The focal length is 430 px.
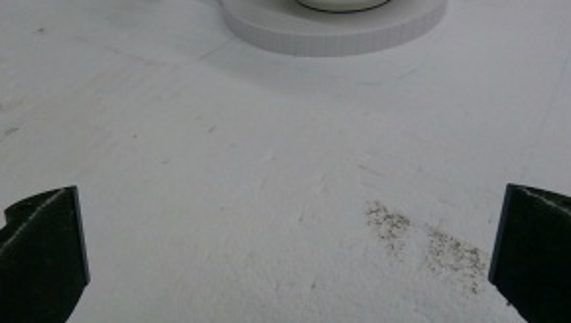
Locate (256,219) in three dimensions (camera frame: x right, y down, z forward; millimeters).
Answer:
(-13, 26, 190)

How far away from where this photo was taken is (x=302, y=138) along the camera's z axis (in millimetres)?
229

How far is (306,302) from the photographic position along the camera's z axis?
0.16 meters

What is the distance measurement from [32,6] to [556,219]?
45.2cm

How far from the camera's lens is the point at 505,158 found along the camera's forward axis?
0.21 meters

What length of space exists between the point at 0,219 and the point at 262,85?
16.3 cm

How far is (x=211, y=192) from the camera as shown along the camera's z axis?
204mm

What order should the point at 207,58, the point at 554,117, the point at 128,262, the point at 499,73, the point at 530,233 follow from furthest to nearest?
the point at 207,58 > the point at 499,73 > the point at 554,117 > the point at 128,262 > the point at 530,233

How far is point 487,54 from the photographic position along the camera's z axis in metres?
0.28

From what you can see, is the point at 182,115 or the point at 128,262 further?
the point at 182,115

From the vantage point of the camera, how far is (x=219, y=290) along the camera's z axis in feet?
0.54

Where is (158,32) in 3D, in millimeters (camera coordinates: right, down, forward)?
(-99, -100, 330)

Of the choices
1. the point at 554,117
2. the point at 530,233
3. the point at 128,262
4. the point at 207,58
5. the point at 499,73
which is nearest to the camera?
the point at 530,233

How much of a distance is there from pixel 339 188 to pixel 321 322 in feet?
0.22

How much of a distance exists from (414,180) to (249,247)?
0.08m

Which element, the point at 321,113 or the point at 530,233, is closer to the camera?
the point at 530,233

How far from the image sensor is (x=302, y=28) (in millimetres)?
290

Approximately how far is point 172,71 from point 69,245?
0.724ft

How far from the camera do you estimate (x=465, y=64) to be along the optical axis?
274mm

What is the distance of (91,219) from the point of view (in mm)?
193

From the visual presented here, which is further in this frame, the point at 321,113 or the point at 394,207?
the point at 321,113

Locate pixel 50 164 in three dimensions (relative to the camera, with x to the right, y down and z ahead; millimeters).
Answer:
(-129, 1, 222)
